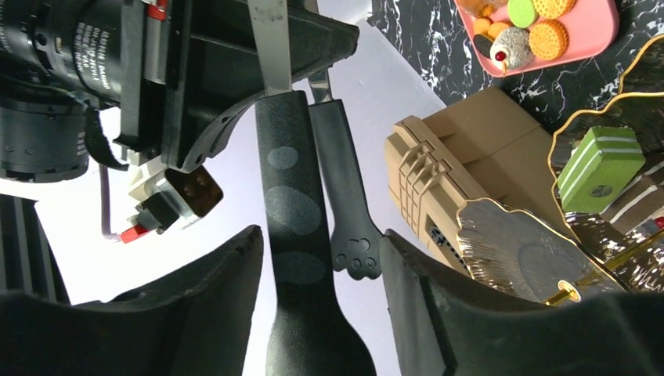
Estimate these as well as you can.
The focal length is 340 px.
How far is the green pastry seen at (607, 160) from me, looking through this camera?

about 23.4 cm

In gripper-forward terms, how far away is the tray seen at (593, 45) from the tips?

about 27.4 cm

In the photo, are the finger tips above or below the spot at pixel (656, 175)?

below

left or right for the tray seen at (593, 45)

right

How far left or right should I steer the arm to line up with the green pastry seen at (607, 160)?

20.0 cm right

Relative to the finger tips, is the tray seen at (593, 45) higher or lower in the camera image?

higher

